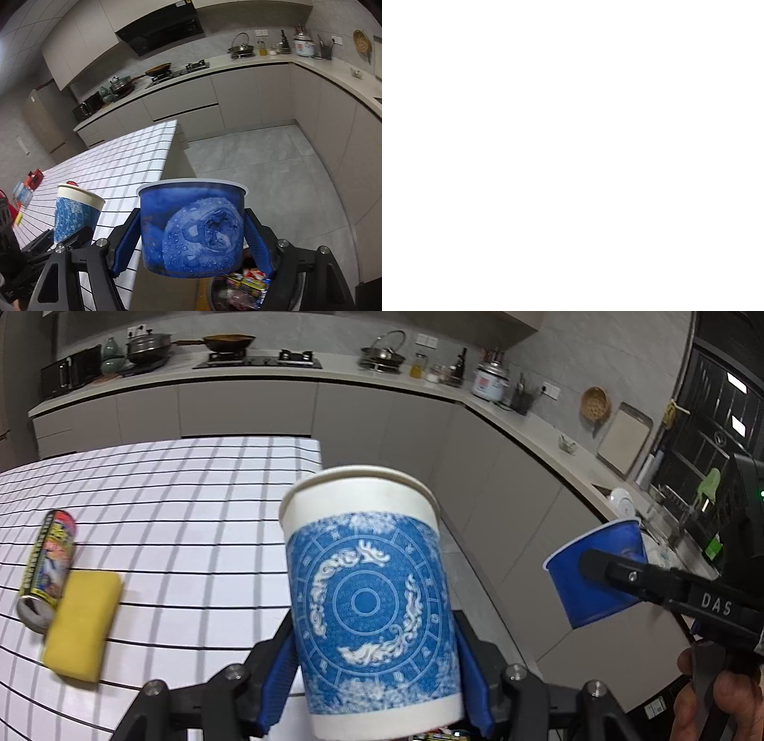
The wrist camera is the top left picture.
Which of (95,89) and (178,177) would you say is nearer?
(178,177)

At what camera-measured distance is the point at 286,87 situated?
4.307 feet

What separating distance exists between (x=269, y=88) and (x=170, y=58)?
1258 mm

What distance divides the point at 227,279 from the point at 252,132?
1.626m

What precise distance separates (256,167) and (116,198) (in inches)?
50.19

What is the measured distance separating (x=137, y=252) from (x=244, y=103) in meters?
1.632

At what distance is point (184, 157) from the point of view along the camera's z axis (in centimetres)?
60.8

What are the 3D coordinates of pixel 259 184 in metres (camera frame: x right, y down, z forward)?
(0.571, 0.230, 1.210)

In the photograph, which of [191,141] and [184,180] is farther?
[191,141]

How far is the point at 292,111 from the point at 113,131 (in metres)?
2.244

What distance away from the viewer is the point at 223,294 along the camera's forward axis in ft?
1.098

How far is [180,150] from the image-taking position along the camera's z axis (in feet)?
1.875

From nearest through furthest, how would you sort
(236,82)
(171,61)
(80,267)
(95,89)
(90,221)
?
(80,267)
(90,221)
(236,82)
(171,61)
(95,89)

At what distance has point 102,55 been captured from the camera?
1.462 meters

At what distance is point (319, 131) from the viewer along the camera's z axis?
103.6 centimetres

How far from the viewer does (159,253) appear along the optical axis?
6.9cm

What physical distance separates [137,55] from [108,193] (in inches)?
80.62

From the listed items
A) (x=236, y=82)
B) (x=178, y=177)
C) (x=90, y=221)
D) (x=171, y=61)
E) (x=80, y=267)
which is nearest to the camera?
(x=80, y=267)

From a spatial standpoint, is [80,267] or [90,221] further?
[90,221]

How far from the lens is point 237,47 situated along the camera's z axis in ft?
4.763

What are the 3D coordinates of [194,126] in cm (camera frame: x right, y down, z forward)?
(4.1, -33.8, 180.8)

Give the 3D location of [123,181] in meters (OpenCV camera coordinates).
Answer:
(-0.175, 0.066, 0.378)

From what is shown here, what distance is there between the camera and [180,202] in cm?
7.6
